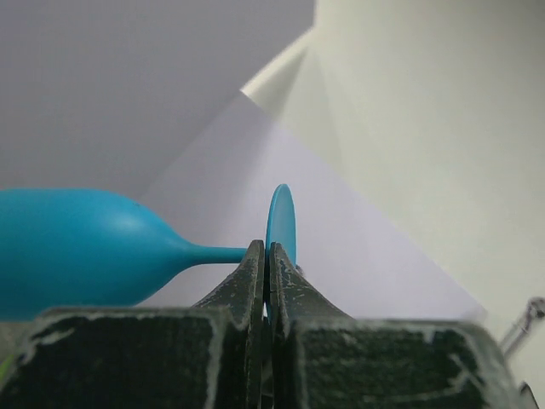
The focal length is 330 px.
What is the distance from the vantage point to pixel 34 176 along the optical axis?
0.672 metres

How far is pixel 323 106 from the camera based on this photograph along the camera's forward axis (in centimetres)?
107.9

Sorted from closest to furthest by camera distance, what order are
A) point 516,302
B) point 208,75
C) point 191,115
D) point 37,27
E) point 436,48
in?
1. point 37,27
2. point 208,75
3. point 191,115
4. point 516,302
5. point 436,48

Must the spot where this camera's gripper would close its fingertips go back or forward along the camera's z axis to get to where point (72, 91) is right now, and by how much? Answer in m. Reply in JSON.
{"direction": "forward", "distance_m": 0.458}

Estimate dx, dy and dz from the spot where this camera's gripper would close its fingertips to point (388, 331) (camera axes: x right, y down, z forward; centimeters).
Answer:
(1.0, -0.6, -11.7)

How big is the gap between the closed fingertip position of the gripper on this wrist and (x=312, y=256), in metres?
0.861

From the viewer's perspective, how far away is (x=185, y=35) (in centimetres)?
70.9

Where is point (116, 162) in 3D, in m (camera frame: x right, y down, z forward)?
(-0.387, -0.110, 0.826)

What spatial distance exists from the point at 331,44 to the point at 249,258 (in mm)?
1151

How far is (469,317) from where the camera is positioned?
99.3cm

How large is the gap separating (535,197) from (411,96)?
1.702 ft

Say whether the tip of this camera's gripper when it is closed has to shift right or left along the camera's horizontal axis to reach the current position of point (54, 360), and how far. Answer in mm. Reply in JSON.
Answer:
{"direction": "left", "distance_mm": 22}

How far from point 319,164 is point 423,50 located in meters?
0.544

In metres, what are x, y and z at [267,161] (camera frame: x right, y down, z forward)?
(-0.012, -0.139, 1.032)

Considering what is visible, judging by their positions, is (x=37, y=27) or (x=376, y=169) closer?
(x=37, y=27)

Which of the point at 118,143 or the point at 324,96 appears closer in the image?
the point at 118,143

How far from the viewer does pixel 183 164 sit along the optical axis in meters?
1.031

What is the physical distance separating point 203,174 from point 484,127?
3.066ft

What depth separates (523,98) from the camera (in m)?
1.112

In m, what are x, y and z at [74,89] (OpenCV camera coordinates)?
(-0.362, -0.214, 0.606)

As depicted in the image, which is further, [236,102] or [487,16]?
[487,16]

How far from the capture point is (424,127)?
3.574 ft

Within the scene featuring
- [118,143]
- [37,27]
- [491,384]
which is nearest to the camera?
[491,384]

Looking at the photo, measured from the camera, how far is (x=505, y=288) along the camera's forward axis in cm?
101.9

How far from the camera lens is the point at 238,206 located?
3.288 ft

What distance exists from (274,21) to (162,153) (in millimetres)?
479

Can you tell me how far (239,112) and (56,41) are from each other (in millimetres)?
584
